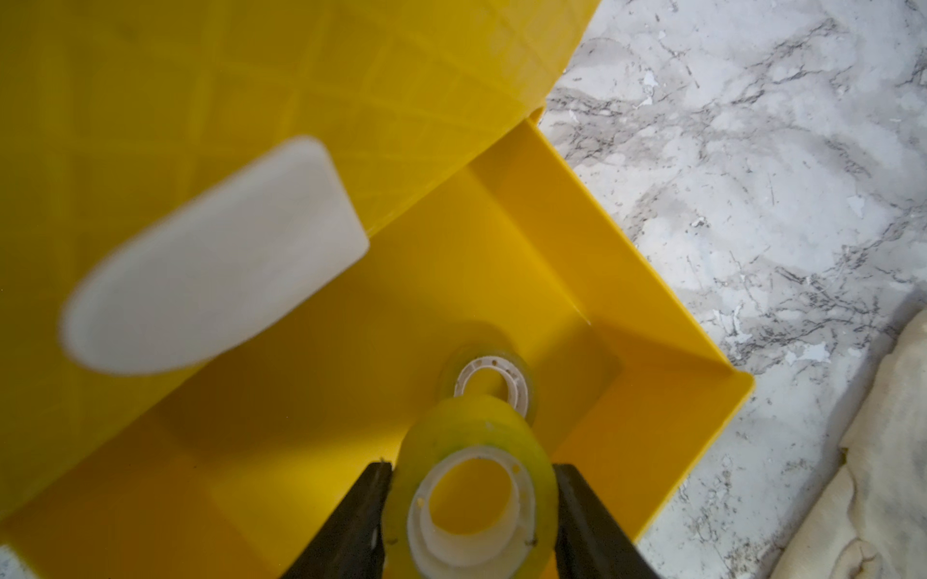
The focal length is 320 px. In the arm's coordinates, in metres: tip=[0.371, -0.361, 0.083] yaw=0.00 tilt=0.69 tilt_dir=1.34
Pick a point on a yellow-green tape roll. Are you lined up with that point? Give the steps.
Yellow-green tape roll: at (466, 420)
Spot straight below the gripper: (444, 434)
Offset right in the image ≈ -0.005 m (as if seen from straight overhead; perspective puts the point's pixel right of the landing spot)
Offset up in the image ≈ 0.019 m
Image right, in the arm's axes = (cos(yaw), sin(yaw)) = (cos(0.00), sin(0.00)) = (1.000, 0.000)
Image up, in the arm's axes = (-sin(yaw), cos(yaw)) = (0.000, 1.000)
Move = offset right × image right + offset up × image up = -0.005 × (1.000, 0.000) + 0.019 × (0.000, 1.000) = (-0.005, 0.019) m
New position = tip + move = (0.371, -0.361) + (-0.005, 0.019) = (0.366, -0.342) m
Length of the move = √((-0.005)² + 0.019²) = 0.01965 m
Lined up (within 0.02 m)? 0.01965 < 0.02, so yes
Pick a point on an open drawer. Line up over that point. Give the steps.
Open drawer: at (626, 281)
Spot straight below the gripper: (444, 434)
Offset right in the image ≈ 0.069 m
Offset up in the image ≈ 0.062 m
Image right, in the arm's axes = (cos(yaw), sin(yaw)) = (cos(0.00), sin(0.00)) = (1.000, 0.000)
Image up, in the arm's axes = (-sin(yaw), cos(yaw)) = (0.000, 1.000)
Move = offset right × image right + offset up × image up = 0.069 × (1.000, 0.000) + 0.062 × (0.000, 1.000) = (0.069, 0.062) m
New position = tip + move = (0.371, -0.361) + (0.069, 0.062) = (0.440, -0.299) m
Length of the move = √(0.069² + 0.062²) = 0.093 m
Lined up already (within 0.02 m)? 0.093 ≥ 0.02, so no
